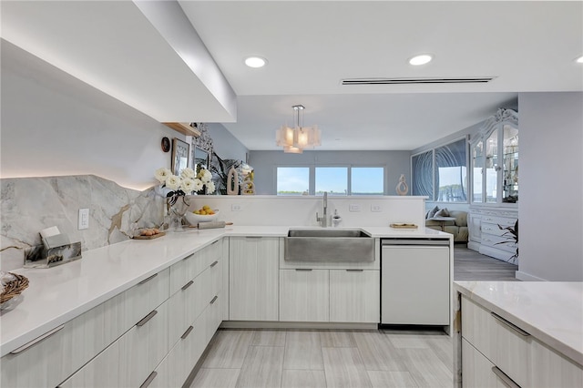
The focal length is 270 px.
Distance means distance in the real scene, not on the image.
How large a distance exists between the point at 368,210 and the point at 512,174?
340 cm

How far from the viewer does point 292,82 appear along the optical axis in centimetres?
221

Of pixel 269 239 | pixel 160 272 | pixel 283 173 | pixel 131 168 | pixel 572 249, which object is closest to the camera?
pixel 160 272

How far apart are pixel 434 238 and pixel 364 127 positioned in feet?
13.8

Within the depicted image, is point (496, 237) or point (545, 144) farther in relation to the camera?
point (496, 237)

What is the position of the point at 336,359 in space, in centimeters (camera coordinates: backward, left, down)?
(-195, -33, 121)

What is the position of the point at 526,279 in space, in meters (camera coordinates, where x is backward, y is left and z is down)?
(-3.62, -3.17, 1.15)

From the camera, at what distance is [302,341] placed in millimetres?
2193

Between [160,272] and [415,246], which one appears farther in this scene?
[415,246]

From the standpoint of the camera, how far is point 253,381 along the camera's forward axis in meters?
1.71

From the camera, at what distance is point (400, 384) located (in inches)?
66.4

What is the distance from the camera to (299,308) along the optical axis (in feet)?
7.65

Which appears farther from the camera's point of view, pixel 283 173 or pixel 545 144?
pixel 283 173

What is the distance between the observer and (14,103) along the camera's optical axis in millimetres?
1136

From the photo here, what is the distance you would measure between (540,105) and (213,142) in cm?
480

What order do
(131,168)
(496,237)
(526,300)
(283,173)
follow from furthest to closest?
1. (283,173)
2. (496,237)
3. (131,168)
4. (526,300)

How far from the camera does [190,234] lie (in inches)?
85.7

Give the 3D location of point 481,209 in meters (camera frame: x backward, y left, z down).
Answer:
(-5.33, -3.78, 0.30)

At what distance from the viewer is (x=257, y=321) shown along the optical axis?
235cm

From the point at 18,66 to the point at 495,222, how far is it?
20.7 feet

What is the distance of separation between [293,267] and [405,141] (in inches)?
260

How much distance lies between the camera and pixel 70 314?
0.75m

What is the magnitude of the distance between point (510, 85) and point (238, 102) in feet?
11.6
